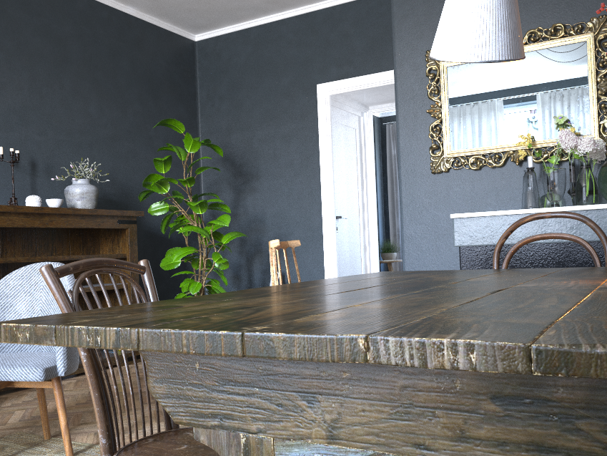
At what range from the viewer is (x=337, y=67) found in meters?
5.60

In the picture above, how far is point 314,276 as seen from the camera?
224 inches

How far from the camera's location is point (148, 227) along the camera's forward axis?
5637 mm

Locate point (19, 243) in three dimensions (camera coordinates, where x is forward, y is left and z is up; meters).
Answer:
(4.43, 2.00, -0.11)

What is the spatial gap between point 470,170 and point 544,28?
90 cm

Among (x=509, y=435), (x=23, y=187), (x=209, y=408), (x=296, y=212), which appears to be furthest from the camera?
(x=296, y=212)

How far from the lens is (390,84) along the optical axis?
211 inches

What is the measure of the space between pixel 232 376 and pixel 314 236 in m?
4.75

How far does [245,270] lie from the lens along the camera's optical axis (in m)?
6.07

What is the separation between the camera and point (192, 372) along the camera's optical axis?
100 centimetres

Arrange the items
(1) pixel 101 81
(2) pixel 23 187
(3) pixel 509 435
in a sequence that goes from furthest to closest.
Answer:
(1) pixel 101 81 → (2) pixel 23 187 → (3) pixel 509 435

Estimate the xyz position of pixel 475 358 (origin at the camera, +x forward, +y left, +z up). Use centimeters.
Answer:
(61, -16, -12)

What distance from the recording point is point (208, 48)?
631 cm

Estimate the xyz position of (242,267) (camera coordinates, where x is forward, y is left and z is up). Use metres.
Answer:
(6.09, 0.59, -0.38)

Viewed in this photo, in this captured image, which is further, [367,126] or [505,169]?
[367,126]

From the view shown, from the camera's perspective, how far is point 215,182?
625 centimetres

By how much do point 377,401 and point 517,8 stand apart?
1.72 feet

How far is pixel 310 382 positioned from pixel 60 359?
1901mm

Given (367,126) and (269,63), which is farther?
(367,126)

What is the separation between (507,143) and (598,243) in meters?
0.96

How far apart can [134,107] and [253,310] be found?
4924 mm

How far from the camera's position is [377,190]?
1033 centimetres
